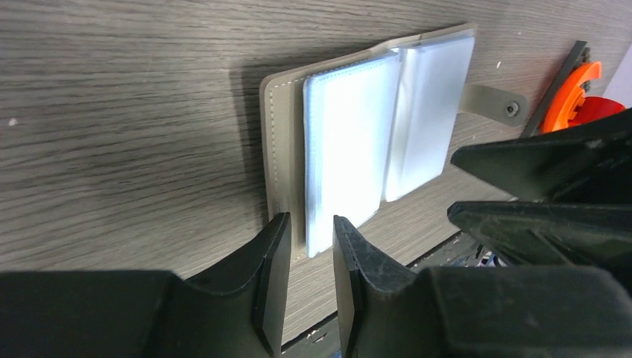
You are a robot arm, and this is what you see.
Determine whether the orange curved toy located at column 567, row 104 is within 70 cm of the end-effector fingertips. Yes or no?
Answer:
Yes
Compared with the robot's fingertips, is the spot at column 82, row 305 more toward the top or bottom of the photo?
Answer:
Bottom
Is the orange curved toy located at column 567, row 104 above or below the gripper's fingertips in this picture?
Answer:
Above
